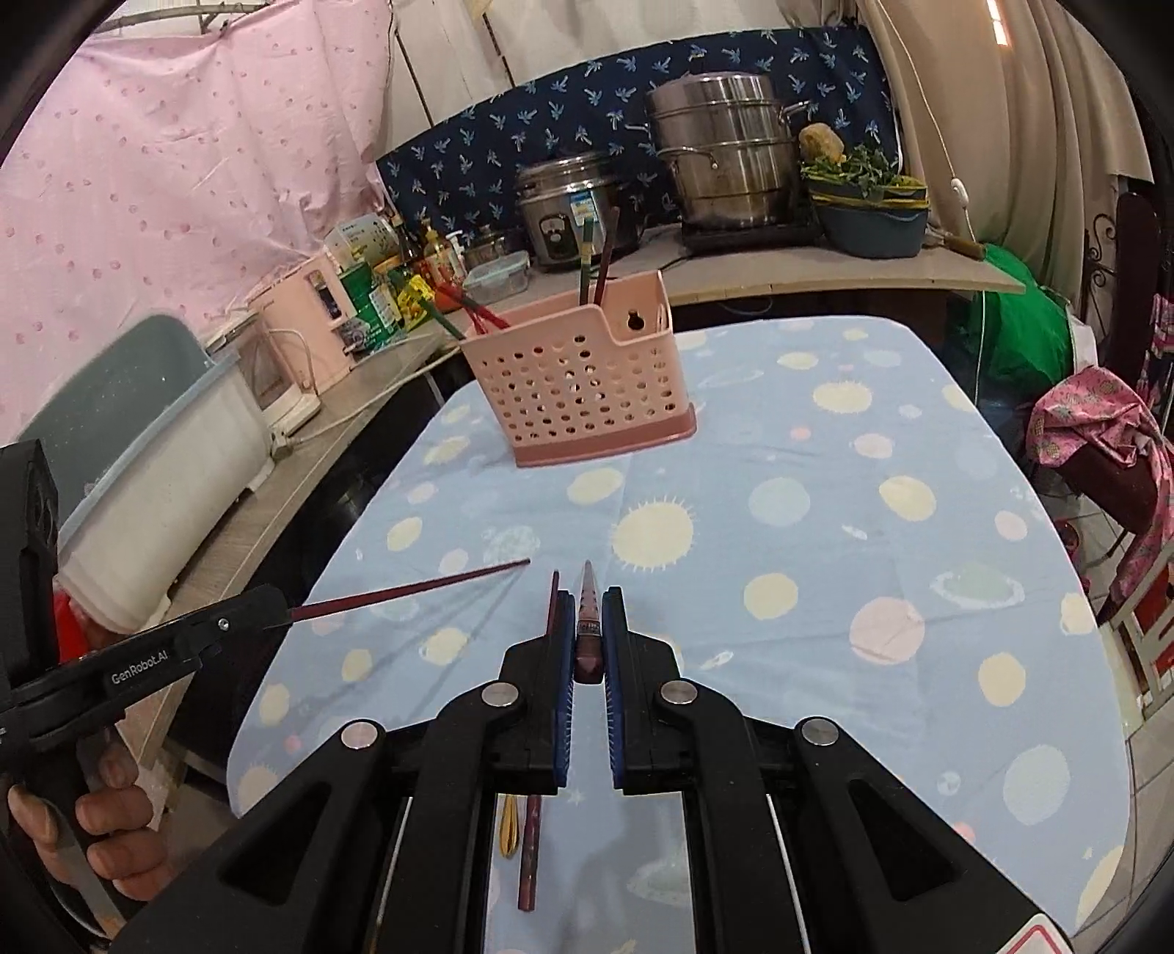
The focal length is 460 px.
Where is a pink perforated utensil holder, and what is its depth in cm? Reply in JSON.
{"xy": [588, 375], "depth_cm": 38.1}
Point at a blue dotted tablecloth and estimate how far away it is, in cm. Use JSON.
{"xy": [808, 514], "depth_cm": 29.9}
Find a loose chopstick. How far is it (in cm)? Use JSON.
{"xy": [530, 859], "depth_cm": 18.0}
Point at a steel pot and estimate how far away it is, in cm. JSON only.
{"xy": [720, 155], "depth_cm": 61.6}
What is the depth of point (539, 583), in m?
0.34
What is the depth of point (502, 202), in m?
1.09
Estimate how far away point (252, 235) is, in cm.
65.9
